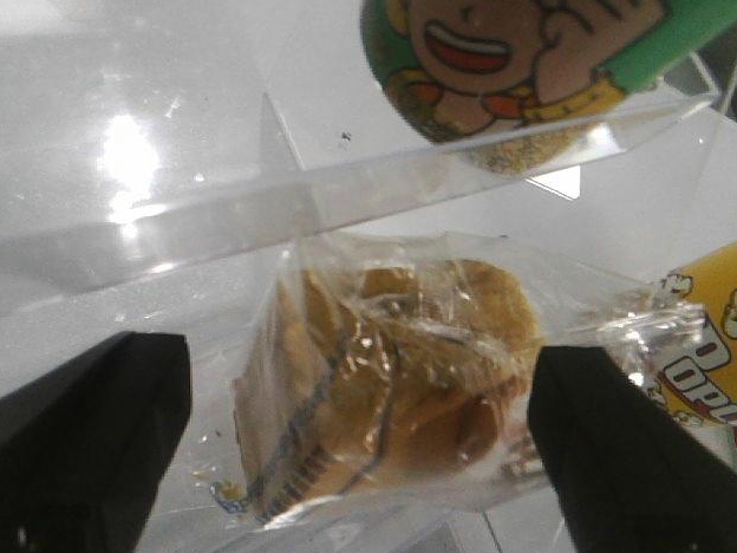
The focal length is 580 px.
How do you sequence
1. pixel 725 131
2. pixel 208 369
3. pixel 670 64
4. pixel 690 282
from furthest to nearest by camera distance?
1. pixel 725 131
2. pixel 690 282
3. pixel 208 369
4. pixel 670 64

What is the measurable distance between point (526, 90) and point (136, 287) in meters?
0.230

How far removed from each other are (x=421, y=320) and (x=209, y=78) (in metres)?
0.270

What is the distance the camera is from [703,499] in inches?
2.85

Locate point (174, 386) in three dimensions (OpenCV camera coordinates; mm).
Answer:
(-33, 19, 101)

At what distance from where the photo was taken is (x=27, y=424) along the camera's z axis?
0.078 metres

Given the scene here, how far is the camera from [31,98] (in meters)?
0.299

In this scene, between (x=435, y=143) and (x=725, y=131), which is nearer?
(x=435, y=143)

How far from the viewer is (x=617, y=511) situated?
0.241 feet

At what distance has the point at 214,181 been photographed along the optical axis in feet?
1.079

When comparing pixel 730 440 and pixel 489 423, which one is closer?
pixel 489 423

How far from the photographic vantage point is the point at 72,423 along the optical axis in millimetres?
83

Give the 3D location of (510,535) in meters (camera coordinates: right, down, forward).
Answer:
(0.081, 0.148, 0.341)

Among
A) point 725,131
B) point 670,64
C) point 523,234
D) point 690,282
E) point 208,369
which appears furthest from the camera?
point 725,131

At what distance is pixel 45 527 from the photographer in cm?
6.9

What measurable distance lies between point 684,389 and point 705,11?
28.7cm

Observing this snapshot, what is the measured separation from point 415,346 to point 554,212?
13.85 inches

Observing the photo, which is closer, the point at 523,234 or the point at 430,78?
the point at 430,78

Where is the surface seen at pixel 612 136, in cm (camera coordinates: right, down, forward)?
(6.6, -3.8, 15.6)

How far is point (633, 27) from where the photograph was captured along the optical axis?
10.5 centimetres

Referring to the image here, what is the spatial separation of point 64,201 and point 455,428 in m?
0.241

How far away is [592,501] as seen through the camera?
82 millimetres

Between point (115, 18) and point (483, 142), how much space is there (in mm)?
292
